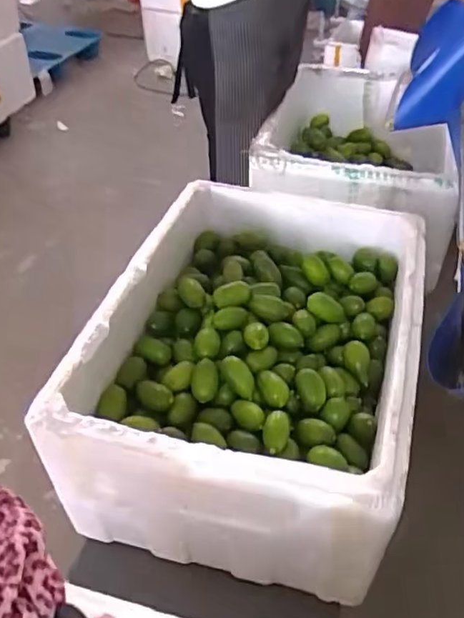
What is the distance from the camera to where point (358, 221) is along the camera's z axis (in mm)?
978

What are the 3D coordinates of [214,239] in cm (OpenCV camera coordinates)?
(-3.2, -12.8, 104.5)

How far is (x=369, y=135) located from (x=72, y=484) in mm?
1124

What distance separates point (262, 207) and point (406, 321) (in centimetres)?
36.3

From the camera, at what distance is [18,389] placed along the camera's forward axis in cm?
168.7

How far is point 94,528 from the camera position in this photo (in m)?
0.82

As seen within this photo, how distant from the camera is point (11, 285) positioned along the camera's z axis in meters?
2.08

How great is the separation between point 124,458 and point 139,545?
0.25m

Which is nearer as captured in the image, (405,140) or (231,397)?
(231,397)

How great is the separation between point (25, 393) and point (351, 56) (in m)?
1.75

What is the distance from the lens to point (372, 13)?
2.14 m

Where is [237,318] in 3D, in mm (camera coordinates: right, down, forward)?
(10, 15, 884)

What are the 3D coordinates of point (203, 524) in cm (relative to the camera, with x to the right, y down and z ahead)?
(-3.6, 27.3, 70.8)

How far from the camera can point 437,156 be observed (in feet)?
4.72

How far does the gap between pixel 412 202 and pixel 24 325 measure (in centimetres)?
148.7

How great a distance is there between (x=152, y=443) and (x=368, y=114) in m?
1.15

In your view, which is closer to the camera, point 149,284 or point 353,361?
point 353,361

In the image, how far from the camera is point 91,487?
726 mm

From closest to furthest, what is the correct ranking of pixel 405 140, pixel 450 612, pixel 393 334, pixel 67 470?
pixel 67 470 < pixel 393 334 < pixel 450 612 < pixel 405 140

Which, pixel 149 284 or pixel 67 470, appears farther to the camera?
pixel 149 284

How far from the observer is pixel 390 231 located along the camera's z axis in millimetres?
979

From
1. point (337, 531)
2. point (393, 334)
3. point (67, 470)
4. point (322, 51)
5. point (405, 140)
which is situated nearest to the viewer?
point (337, 531)

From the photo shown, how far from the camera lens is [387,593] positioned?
3.523ft
